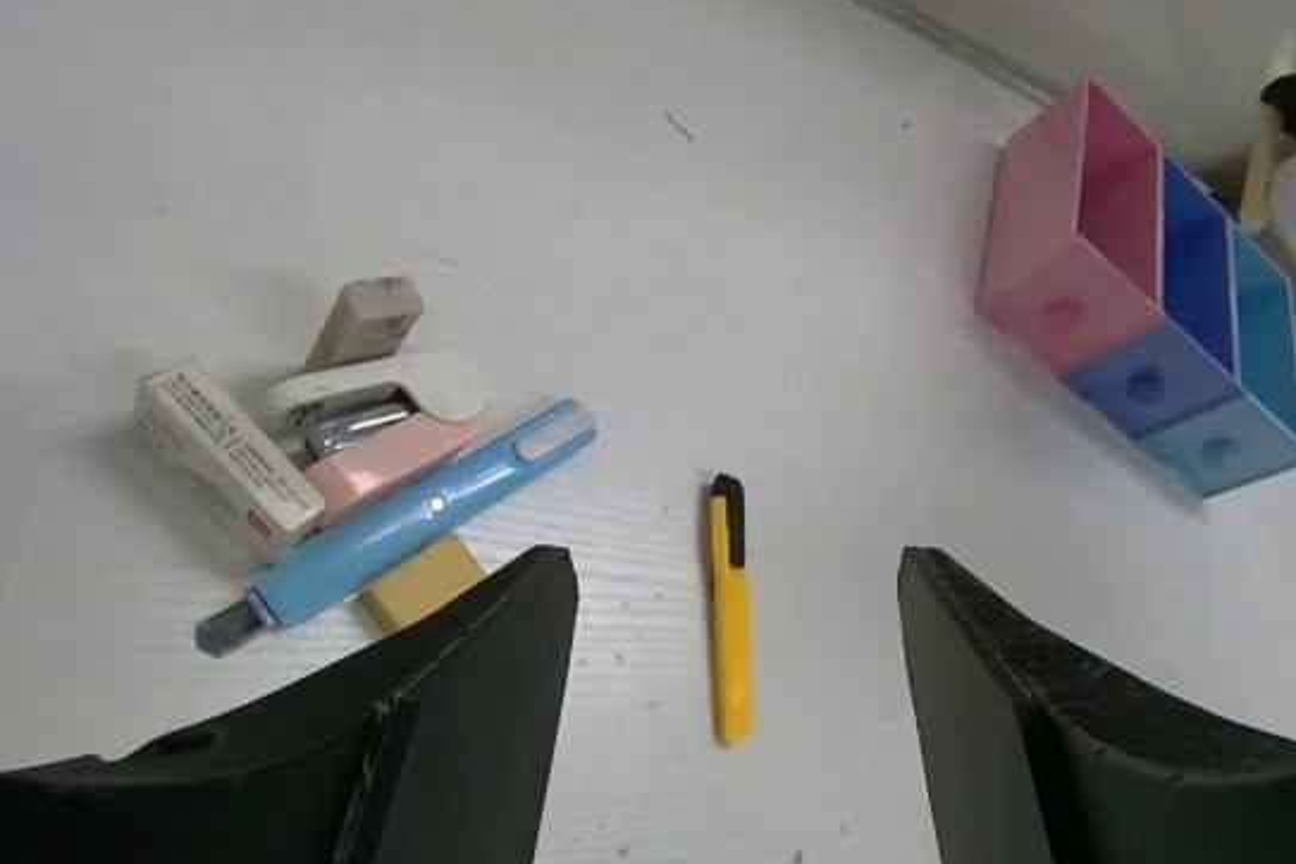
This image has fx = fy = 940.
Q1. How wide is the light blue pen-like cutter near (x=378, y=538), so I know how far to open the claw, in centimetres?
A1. Looks like 1.8 cm.

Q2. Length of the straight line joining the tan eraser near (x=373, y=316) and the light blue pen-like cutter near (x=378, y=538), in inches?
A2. My estimate is 2.7 in.

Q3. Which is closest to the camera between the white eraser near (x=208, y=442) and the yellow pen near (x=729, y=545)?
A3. That's the white eraser.

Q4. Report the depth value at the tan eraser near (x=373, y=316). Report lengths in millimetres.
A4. 260 mm or so.

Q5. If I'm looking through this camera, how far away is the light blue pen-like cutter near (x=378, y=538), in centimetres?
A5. Close to 28.2 cm.

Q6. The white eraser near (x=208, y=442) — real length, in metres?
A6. Probably 0.056 m.

